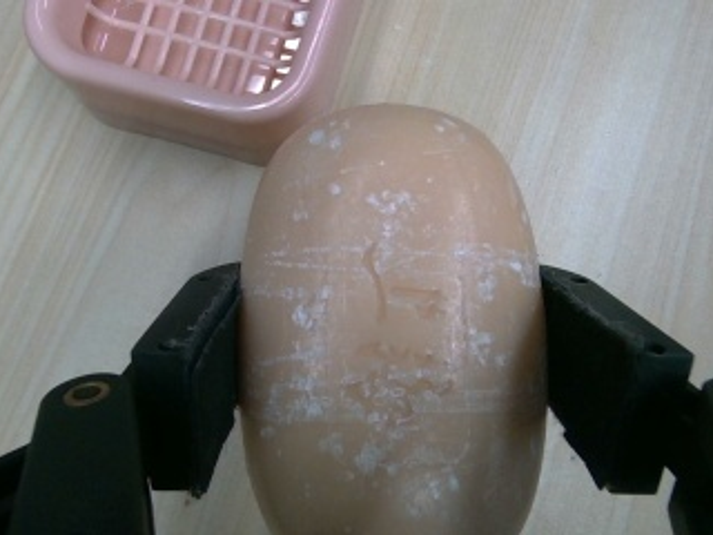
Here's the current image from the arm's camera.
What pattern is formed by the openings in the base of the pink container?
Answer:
A grid pattern
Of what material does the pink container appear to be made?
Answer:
The pink container appears to be made of plastic.
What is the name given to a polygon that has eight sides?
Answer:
A polygon that has eight sides is called an octagon.
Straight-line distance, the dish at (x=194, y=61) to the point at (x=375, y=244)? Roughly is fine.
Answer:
105 millimeters.
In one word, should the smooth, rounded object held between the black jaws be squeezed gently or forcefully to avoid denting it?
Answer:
Gently.
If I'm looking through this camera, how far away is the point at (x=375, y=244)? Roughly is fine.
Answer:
76 millimeters.
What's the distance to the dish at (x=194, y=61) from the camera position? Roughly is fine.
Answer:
146 millimeters.
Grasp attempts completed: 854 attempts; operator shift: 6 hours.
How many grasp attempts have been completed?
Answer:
854 attempts
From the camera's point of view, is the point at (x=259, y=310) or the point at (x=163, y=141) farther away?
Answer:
The point at (x=163, y=141).
